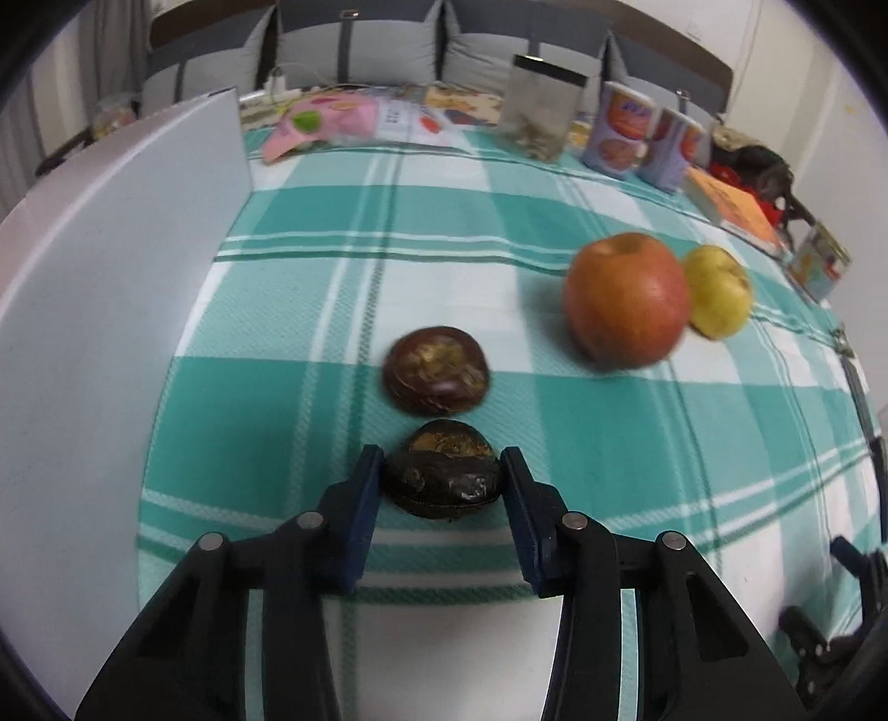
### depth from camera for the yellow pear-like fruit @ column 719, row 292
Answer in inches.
6.5 inches, roughly.

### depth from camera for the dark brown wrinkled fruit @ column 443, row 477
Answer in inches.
3.9 inches, roughly.

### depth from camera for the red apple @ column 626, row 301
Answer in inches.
4.9 inches, roughly.

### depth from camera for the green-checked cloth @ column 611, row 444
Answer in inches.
5.5 inches, roughly.

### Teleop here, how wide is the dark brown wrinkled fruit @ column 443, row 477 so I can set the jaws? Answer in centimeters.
I'd say 3.8 centimeters.

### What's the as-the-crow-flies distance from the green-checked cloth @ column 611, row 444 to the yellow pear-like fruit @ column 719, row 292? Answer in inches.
Somewhere around 5.4 inches.

